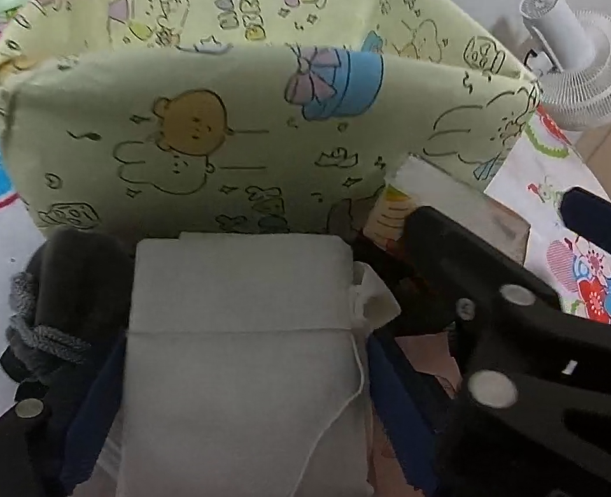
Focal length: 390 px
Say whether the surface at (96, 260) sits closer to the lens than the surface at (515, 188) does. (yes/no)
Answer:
yes
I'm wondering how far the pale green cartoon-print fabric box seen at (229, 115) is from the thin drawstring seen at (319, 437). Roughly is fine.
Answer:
about 89 mm
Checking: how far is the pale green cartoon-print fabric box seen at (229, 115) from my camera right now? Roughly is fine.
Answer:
about 98 mm
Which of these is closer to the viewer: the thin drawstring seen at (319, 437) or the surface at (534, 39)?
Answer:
the thin drawstring seen at (319, 437)
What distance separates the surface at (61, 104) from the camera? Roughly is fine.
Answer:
about 78 mm
